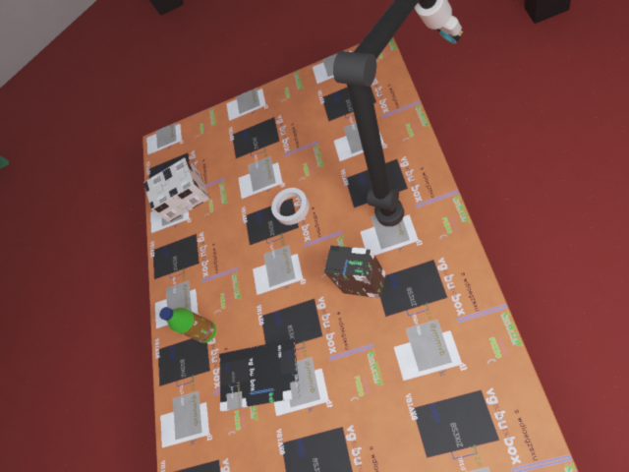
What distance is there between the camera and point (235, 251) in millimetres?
1351

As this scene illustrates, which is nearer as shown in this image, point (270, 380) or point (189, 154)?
point (270, 380)

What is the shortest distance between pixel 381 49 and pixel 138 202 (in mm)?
1831

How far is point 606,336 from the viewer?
1508mm

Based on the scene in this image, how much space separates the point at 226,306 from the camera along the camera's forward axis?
4.228 feet

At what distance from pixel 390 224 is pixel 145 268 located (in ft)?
4.63

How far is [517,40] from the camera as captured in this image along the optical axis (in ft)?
6.76

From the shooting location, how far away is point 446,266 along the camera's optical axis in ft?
3.73

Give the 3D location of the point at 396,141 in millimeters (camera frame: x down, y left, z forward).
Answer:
(-262, -227, 1325)

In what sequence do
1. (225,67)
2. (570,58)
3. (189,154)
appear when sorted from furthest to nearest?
(225,67)
(570,58)
(189,154)

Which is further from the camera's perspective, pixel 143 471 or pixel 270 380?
pixel 143 471

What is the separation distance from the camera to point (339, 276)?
1.06 metres

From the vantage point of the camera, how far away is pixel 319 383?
44.20 inches

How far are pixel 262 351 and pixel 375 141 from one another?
584 mm

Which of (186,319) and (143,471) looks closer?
(186,319)

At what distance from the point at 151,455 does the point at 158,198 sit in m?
1.06

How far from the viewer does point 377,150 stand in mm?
1000

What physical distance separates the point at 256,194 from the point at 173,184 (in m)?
0.24

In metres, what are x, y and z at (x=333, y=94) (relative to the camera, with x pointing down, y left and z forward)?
(-0.431, -0.059, 1.466)

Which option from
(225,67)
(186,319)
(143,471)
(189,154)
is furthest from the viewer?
(225,67)

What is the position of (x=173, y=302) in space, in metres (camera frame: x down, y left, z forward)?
(0.187, 0.397, 1.349)

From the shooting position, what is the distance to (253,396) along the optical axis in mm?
1153

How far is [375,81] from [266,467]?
3.566 feet
